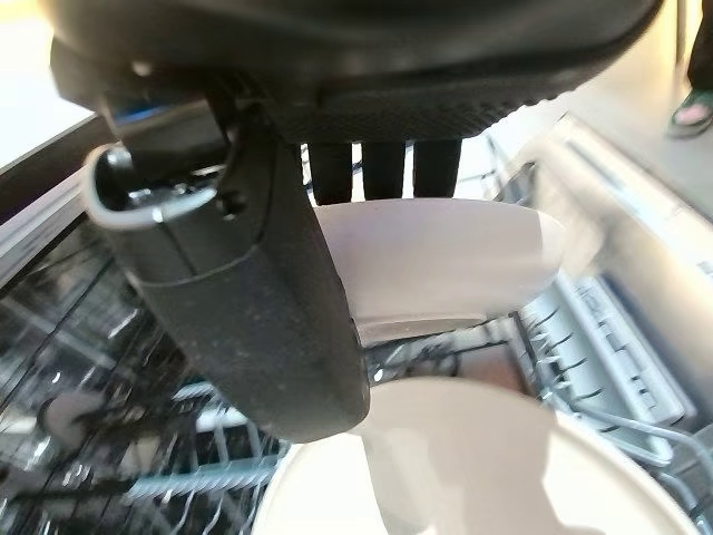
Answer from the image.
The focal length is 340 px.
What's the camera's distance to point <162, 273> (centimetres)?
It's roughly 5cm from the lens.
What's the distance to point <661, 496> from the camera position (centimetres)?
I'd estimate 12cm.
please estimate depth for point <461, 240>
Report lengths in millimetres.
I'd say 97mm.
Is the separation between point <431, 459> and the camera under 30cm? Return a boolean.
true
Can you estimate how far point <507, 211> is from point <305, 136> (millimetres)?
Best guess: 65mm.
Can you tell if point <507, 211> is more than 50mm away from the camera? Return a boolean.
true
